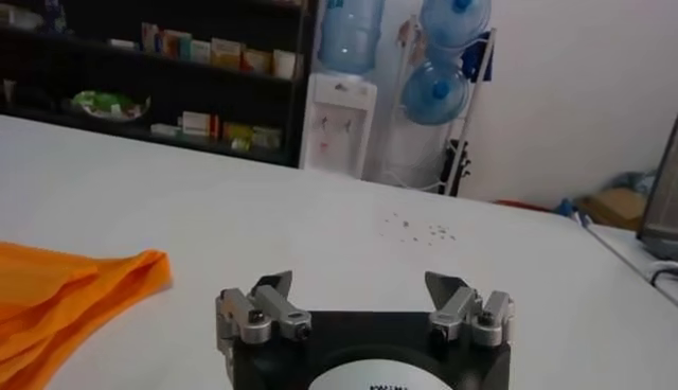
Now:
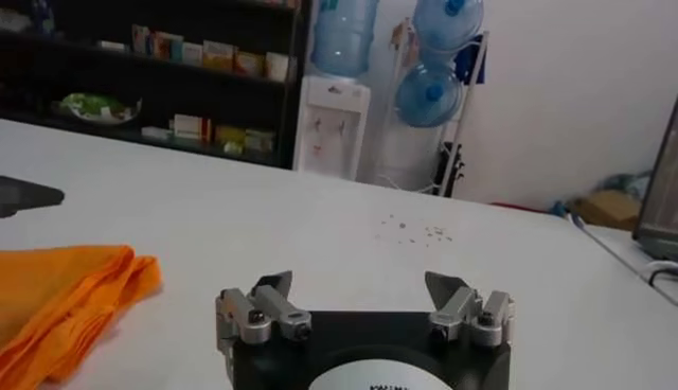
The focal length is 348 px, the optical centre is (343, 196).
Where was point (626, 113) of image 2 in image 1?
[636, 111]
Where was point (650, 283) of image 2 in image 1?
[652, 283]
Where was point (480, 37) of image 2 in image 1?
[487, 34]
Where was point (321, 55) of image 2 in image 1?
[328, 52]
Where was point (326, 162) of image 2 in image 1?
[333, 159]
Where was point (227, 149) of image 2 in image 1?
[234, 146]
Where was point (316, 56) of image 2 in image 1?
[322, 54]
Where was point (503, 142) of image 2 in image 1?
[510, 140]
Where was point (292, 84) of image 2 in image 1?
[299, 81]
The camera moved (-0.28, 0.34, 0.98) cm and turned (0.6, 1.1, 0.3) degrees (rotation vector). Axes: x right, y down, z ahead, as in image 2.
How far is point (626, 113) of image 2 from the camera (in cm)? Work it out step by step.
Same point in image 1: (636, 111)
Lens distortion: small
With the camera's turn undone = (636, 111) rotated by (-0.6, -1.1, -0.3) degrees = (624, 115)
Parallax in x = 624 - 626 = -2 px, too small to triangulate
Estimated depth ~ 183.8 cm
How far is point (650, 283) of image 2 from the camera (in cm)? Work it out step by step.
Same point in image 1: (652, 283)
Lens distortion: small
With the camera's turn undone = (652, 283) rotated by (-0.6, -1.1, -0.3) degrees = (641, 284)
Parallax in x = 641 - 650 = -9 px, too small to triangulate
Estimated depth ~ 47.5 cm
